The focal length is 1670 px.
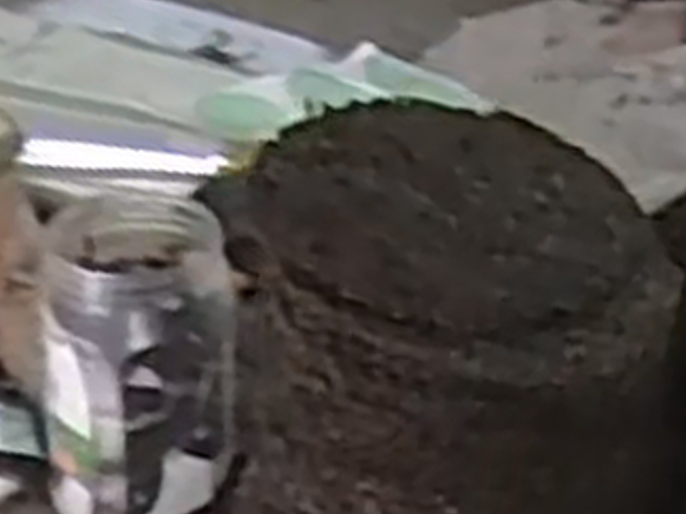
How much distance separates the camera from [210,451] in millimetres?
1127

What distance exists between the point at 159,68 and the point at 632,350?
1.137 m

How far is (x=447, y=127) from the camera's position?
93.8cm

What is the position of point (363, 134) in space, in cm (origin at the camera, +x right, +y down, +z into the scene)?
(1.1, -6.7, 91.4)

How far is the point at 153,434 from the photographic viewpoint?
1.107 meters

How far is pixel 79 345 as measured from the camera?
1.093 m

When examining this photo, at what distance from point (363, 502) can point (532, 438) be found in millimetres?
92

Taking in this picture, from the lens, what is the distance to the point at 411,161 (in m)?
0.898

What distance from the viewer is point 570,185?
88.7cm

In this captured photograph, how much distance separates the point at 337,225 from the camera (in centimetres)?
83.2

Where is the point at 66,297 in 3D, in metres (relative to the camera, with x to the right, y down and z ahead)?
(-0.168, 0.024, 1.075)

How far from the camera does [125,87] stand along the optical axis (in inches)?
73.04

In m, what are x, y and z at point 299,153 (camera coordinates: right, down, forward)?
(-0.022, -0.054, 0.886)

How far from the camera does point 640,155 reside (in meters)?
1.363
